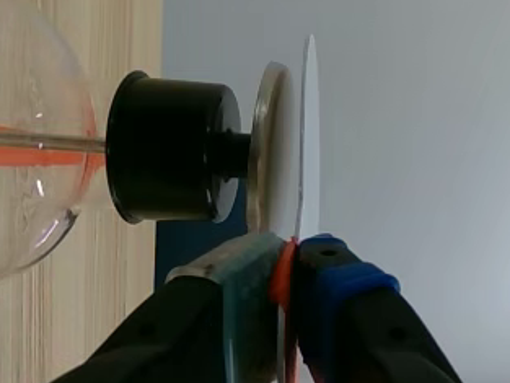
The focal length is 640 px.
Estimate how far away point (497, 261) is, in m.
1.917
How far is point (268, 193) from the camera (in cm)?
15.4
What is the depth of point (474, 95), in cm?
134.2
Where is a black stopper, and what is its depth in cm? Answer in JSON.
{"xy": [176, 145], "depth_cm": 15.1}
